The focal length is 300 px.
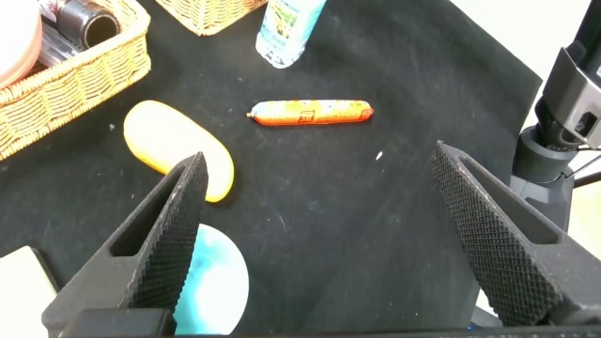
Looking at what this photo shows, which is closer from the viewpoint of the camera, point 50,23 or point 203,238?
point 203,238

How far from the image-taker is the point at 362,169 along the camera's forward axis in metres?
0.385

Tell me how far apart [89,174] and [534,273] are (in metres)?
0.322

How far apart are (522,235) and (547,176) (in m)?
0.566

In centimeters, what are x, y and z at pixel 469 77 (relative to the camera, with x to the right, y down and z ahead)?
(31.9, -16.5, 55.2)

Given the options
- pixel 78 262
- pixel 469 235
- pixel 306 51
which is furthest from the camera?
pixel 306 51

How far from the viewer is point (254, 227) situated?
0.308 metres

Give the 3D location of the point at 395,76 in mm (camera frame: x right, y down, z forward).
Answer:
(162, -146, 484)

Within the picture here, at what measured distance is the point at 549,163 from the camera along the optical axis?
0.493 metres

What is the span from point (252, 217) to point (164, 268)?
0.757 ft

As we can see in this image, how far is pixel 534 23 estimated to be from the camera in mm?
631

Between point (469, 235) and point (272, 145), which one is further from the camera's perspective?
point (272, 145)

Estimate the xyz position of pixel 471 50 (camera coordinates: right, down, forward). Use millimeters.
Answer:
(350, -232, 594)

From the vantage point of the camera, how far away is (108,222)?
266 millimetres

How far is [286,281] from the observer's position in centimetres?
29.5

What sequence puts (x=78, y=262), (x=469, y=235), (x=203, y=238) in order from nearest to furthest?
1. (x=469, y=235)
2. (x=203, y=238)
3. (x=78, y=262)

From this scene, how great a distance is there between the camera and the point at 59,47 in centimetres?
28.7

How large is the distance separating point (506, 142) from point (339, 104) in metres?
0.329

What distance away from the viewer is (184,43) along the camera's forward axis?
1.233ft

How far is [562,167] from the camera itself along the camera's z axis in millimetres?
499

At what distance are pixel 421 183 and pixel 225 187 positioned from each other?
0.869ft

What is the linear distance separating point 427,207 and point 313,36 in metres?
0.300

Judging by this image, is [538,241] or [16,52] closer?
[538,241]
